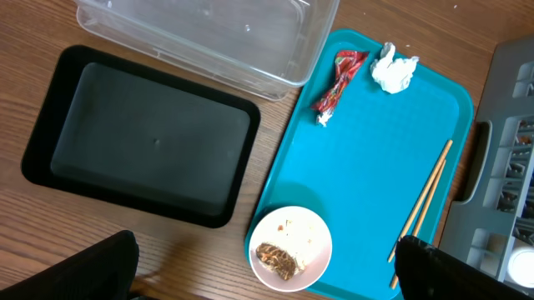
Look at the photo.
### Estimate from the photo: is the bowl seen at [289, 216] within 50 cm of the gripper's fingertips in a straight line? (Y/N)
Y

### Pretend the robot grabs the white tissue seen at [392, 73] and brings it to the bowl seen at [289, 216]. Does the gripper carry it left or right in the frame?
left

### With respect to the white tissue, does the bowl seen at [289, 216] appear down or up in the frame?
down

